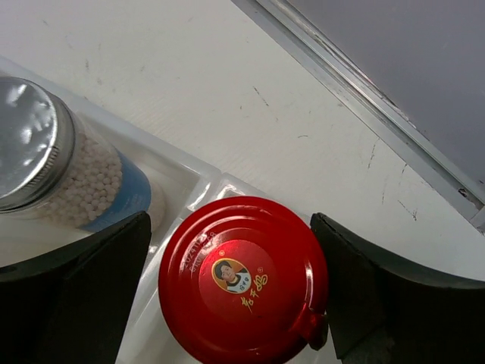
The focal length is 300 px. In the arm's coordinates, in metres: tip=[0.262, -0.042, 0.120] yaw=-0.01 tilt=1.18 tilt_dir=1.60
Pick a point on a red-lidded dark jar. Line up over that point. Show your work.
Red-lidded dark jar: pixel (243, 278)
Where the gripper would land: (230, 219)
Offset right in the image ≈ 0.009 m
Offset up in the image ≈ -0.028 m
Image right, in the arm's axes = (cos(yaw), sin(yaw)) = (cos(-0.01), sin(-0.01)) = (1.000, -0.010)
Image up, in the arm's axes = (-sin(yaw), cos(yaw)) = (0.010, 1.000)
Move = offset right × image right + offset up × image up = 0.009 × (1.000, -0.010) + (-0.028) × (0.010, 1.000) = (0.009, -0.028) m
New position = tip + move = (0.262, -0.042) + (0.009, -0.028) = (0.271, -0.070) m
Distance to move = √(0.009² + (-0.028)²) = 0.029 m
Lined up to begin with (within 0.02 m)? 0.029 ≥ 0.02, so no
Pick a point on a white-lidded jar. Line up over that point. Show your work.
White-lidded jar: pixel (64, 177)
Where the gripper would land: (230, 219)
Offset right in the image ≈ -0.068 m
Offset up in the image ≈ 0.011 m
Image right, in the arm's axes = (cos(yaw), sin(yaw)) = (cos(-0.01), sin(-0.01)) = (1.000, -0.010)
Image up, in the arm's axes = (-sin(yaw), cos(yaw)) = (0.010, 1.000)
Move = offset right × image right + offset up × image up = -0.068 × (1.000, -0.010) + 0.011 × (0.010, 1.000) = (-0.068, 0.012) m
New position = tip + move = (0.262, -0.042) + (-0.068, 0.012) = (0.194, -0.030) m
Distance to move = √((-0.068)² + 0.012²) = 0.069 m
Lined up to begin with (within 0.02 m)? 0.069 ≥ 0.02, so no
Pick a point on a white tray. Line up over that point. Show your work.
White tray: pixel (191, 182)
Where the gripper would land: (230, 219)
Offset right in the image ≈ -0.048 m
Offset up in the image ≈ 0.052 m
Image right, in the arm's axes = (cos(yaw), sin(yaw)) = (cos(-0.01), sin(-0.01)) = (1.000, -0.010)
Image up, in the arm's axes = (-sin(yaw), cos(yaw)) = (0.010, 1.000)
Move = offset right × image right + offset up × image up = -0.048 × (1.000, -0.010) + 0.052 × (0.010, 1.000) = (-0.047, 0.052) m
New position = tip + move = (0.262, -0.042) + (-0.047, 0.052) = (0.215, 0.010) m
Distance to move = √((-0.047)² + 0.052²) = 0.070 m
Lined up to begin with (within 0.02 m)? 0.070 ≥ 0.02, so no
